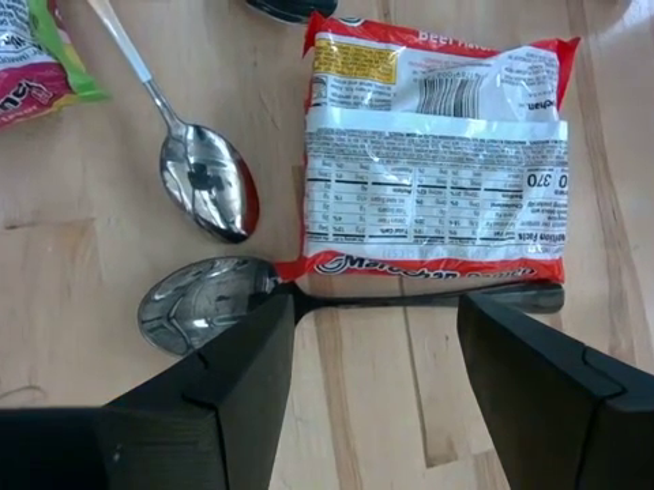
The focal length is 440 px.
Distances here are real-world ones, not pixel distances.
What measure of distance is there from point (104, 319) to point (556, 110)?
0.716 feet

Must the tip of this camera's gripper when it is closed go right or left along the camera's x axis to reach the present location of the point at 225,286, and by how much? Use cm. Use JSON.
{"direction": "left", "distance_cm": 5.4}

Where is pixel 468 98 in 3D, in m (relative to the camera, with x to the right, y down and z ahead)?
(0.061, -0.063, 0.188)

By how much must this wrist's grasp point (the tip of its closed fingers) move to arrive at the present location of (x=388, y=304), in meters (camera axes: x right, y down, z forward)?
(0.015, 0.010, 0.104)

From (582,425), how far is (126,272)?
0.591ft

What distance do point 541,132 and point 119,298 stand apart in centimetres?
19.8

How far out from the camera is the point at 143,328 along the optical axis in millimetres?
170

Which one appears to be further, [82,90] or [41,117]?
[41,117]

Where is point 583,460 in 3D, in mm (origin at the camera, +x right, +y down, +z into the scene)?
(39, 33, 65)

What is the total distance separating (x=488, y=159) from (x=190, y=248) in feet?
0.45

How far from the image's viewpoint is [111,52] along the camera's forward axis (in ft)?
0.64

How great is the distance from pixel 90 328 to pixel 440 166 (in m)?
0.16

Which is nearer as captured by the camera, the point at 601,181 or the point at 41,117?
the point at 41,117

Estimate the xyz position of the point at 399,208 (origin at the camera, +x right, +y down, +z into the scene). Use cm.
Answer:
(3.1, -1.5, 18.6)

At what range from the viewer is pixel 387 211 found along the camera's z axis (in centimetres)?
18.5

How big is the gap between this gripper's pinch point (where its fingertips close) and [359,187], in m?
0.08

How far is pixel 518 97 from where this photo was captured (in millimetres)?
193

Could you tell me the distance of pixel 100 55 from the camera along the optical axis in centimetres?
19.3

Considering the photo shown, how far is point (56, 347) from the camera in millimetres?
188

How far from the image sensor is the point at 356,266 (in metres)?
0.19

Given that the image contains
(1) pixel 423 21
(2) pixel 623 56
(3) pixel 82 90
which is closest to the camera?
(3) pixel 82 90

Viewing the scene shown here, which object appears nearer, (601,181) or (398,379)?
(398,379)

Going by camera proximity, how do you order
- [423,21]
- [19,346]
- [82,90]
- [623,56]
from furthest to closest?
[623,56] > [423,21] > [19,346] > [82,90]

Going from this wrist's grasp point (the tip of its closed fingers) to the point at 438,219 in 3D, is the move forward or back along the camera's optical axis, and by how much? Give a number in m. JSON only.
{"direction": "forward", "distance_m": 0.081}

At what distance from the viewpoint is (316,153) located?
0.18 metres

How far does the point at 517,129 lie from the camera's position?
192 millimetres

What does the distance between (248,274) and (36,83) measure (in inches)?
3.94
